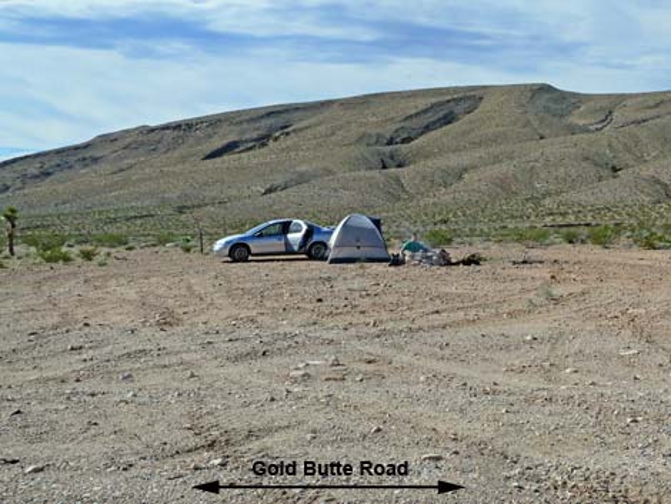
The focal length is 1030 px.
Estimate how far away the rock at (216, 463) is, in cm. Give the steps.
Edges: (208, 463), (227, 462)
True span ≈ 14.2 cm
Span in the image = sqrt((227 - 208)^2 + (463 - 462)^2) = 19 px
Depth = focal length * true span / span in the image = 1030 * 14.2 / 19 = 769.8 cm
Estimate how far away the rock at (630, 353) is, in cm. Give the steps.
Edges: (619, 354), (639, 351)
True span ≈ 23.5 cm
Span in the image = sqrt((639 - 619)^2 + (354 - 351)^2) = 20 px
Depth = focal length * true span / span in the image = 1030 * 23.5 / 20 = 1210.2 cm
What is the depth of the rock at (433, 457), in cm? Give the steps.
Edges: (420, 457), (444, 457)
True span ≈ 17.6 cm
Span in the image = 444 - 420 = 24 px
Depth = focal length * true span / span in the image = 1030 * 17.6 / 24 = 755.3 cm
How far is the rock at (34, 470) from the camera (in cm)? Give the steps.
Edges: (24, 470), (45, 468)
True span ≈ 15.3 cm
Span in the image = sqrt((45 - 24)^2 + (470 - 468)^2) = 21 px
Depth = focal length * true span / span in the image = 1030 * 15.3 / 21 = 750.4 cm
